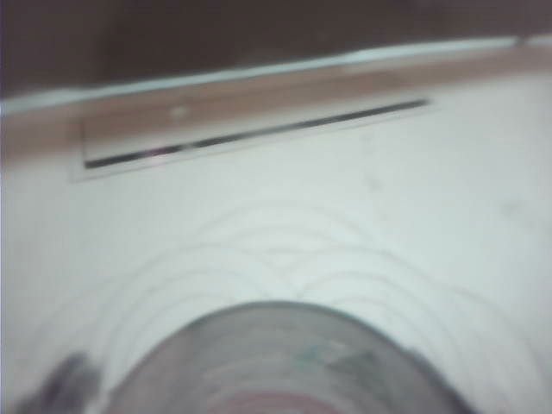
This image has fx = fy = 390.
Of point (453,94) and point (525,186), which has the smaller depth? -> point (525,186)
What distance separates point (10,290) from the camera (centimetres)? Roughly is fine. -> Approximately 24 centimetres.
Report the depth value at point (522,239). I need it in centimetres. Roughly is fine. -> I'd say 29 centimetres.
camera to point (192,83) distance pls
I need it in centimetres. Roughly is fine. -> Point (192,83) sits about 47 centimetres away.
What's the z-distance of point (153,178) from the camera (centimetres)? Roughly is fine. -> Its depth is about 33 centimetres.
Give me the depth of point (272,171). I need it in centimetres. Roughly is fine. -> Estimated at 34 centimetres.
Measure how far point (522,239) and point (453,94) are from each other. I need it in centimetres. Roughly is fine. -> That's roughly 24 centimetres.
